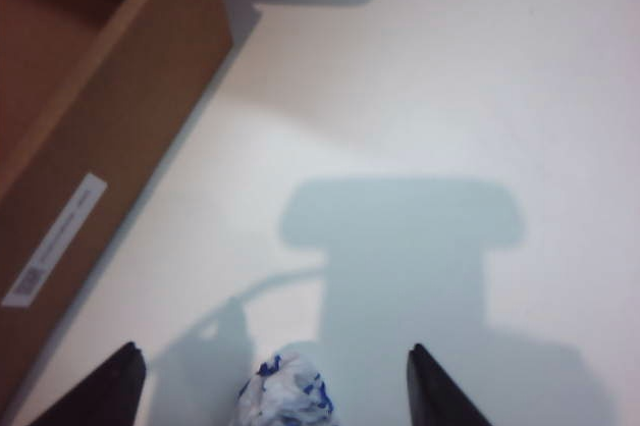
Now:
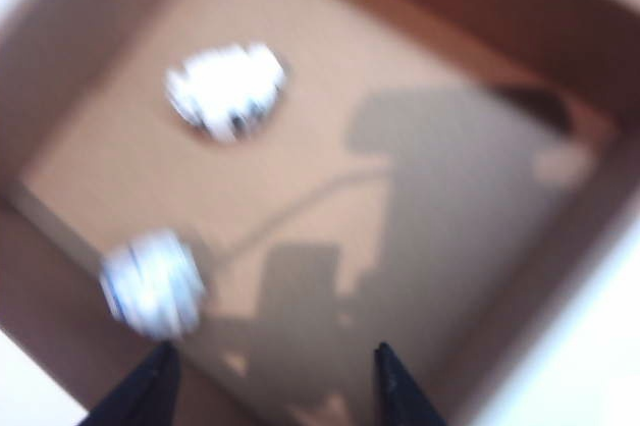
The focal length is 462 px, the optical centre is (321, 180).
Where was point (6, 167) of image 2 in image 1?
out of view
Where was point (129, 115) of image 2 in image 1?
out of view
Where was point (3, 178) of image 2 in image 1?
out of view
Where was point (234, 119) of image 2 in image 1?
out of view
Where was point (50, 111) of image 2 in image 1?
out of view
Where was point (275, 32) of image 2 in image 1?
out of view
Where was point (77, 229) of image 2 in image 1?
out of view
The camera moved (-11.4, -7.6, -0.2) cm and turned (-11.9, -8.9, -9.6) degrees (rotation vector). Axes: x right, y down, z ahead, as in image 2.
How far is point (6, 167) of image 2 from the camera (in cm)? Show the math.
Match in image 1: out of view, so can't triangulate
Estimated depth ≈ 20.7 cm
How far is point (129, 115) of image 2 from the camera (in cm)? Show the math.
Match in image 1: out of view, so can't triangulate
Estimated depth ≈ 21.0 cm
